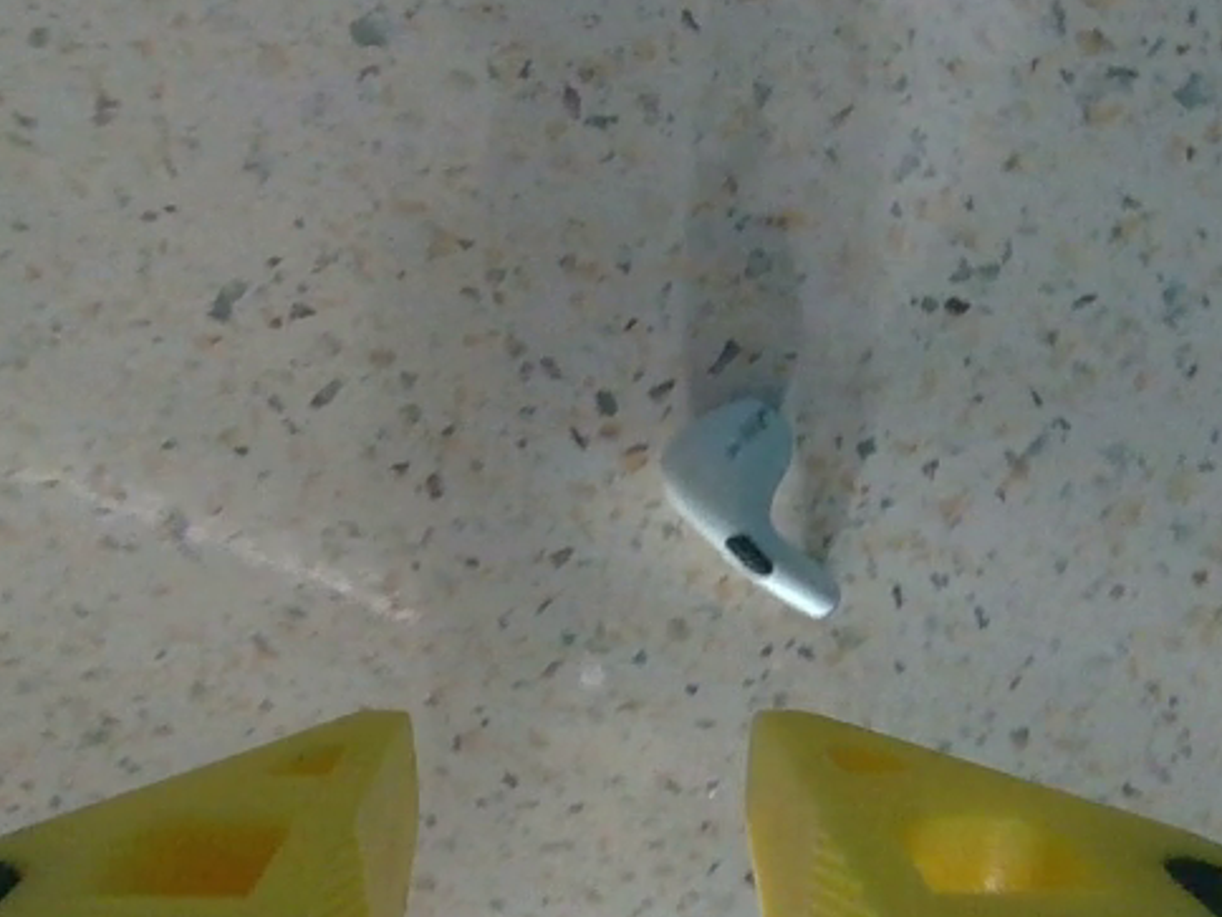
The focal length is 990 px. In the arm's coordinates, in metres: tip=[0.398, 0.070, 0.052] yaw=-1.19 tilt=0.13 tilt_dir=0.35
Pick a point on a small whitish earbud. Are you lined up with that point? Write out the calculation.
Small whitish earbud: at (725, 466)
Going straight down, the gripper lands at: (575, 557)
Error right in the image ≈ 0.017 m
Error up in the image ≈ 0.018 m
Image right, in the arm's axes = (cos(yaw), sin(yaw)) = (cos(-1.19), sin(-1.19)) = (0.372, -0.928)
Image up, in the arm's axes = (-sin(yaw), cos(yaw)) = (0.928, 0.372)
Move = error right * image right + error up * image up = 0.017 * (0.372, -0.928) + 0.018 * (0.928, 0.372) = (0.023, -0.009) m
Target = tip + move = (0.398, 0.070) + (0.023, -0.009) = (0.421, 0.061) m
Distance to move = sqrt(0.023^2 + (-0.009)^2) = 0.025 m
Lined up (within 0.02 m)? 0.025 >= 0.02, so no
